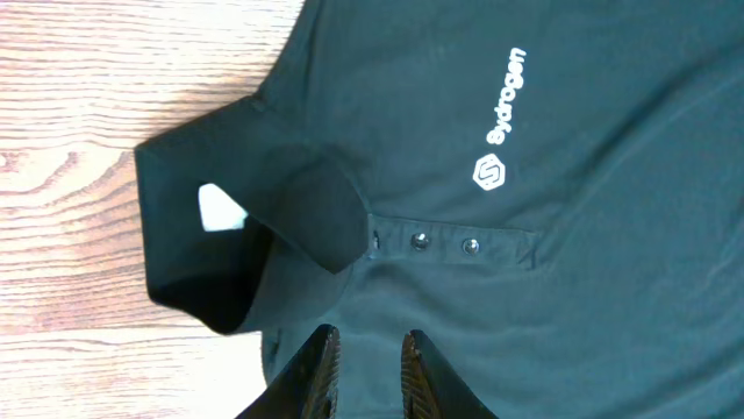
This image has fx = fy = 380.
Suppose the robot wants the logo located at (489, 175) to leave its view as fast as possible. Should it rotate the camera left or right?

left

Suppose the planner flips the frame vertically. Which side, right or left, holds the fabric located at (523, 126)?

right

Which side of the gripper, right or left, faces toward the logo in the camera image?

right

